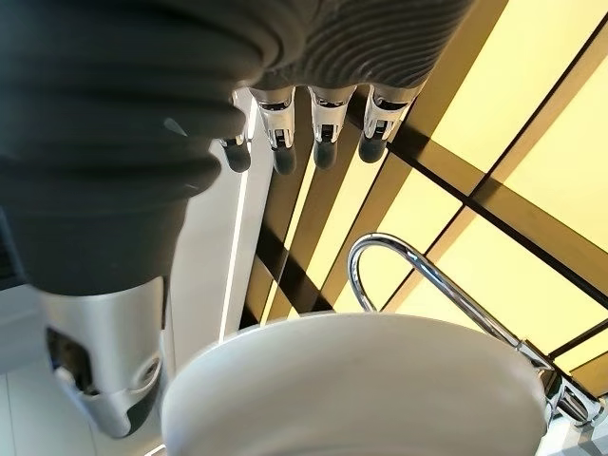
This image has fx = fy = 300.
Relative to the camera, pixel (251, 418) sits at a depth of 0.147 meters.
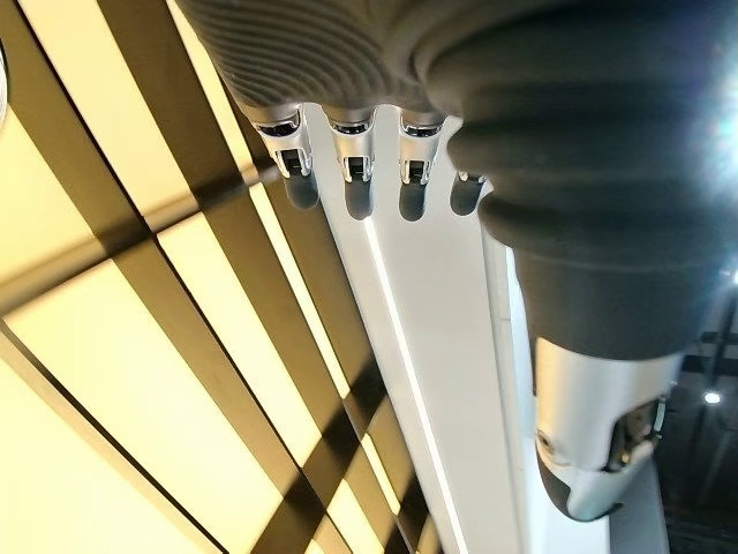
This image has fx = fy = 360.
Relative to the camera, pixel (408, 16) sits at a depth of 0.066 meters.
